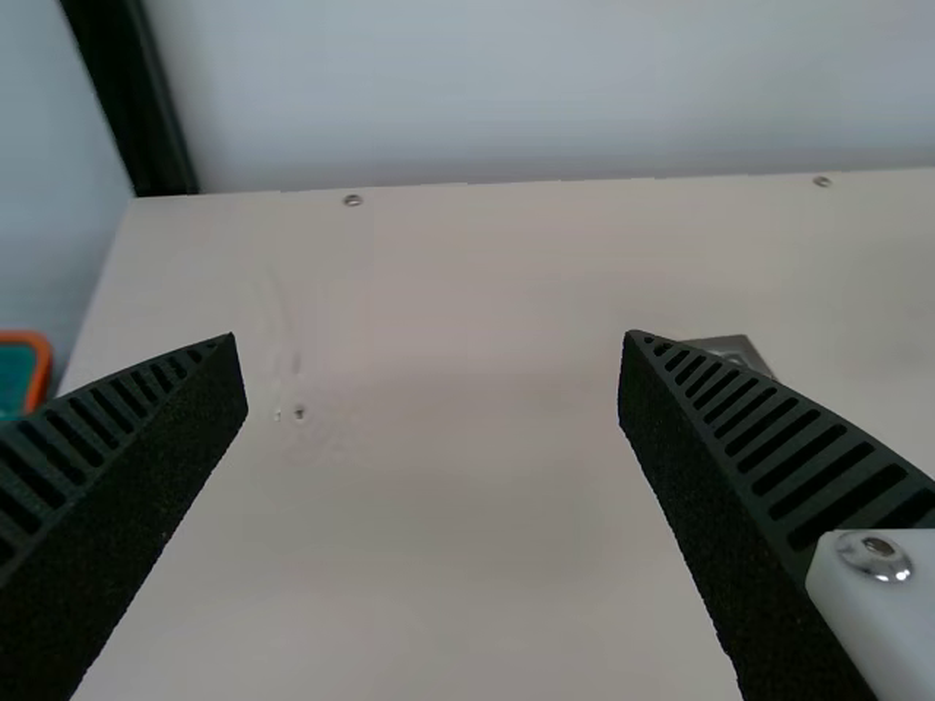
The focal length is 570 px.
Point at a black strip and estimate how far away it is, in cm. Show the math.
Pixel: (111, 32)
Edges: (103, 107), (167, 82)
Size in the image = sqrt((167 - 103)^2 + (107 - 82)^2) = 69 px
Real size ≈ 4.5 cm
Depth = focal length * real size / size in the image = 570 * 4.5 / 69 = 37.2 cm
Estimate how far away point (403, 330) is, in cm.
36.6
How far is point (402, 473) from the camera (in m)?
0.297
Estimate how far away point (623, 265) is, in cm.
43.5
